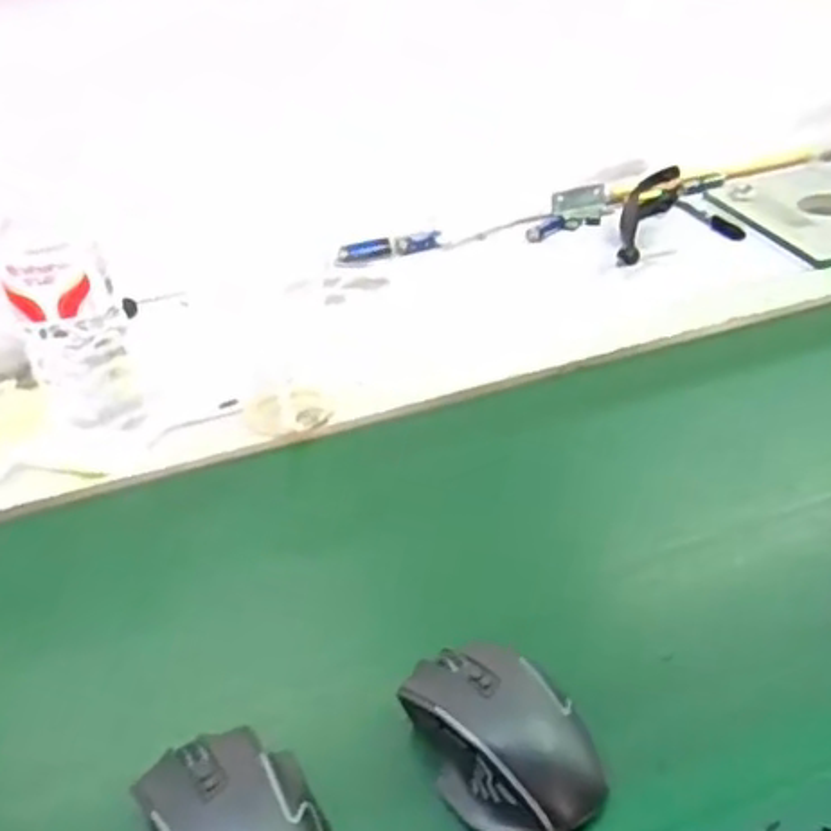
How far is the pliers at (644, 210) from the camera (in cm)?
102.7
